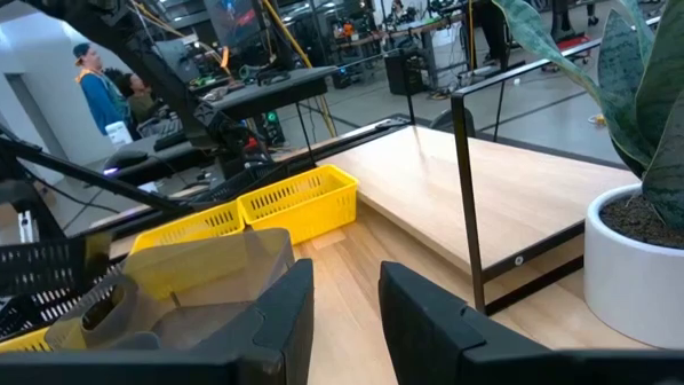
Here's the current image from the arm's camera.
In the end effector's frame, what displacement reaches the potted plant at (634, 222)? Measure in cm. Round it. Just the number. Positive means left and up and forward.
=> (-19, -3, 12)
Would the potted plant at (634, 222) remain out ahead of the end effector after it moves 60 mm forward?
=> yep
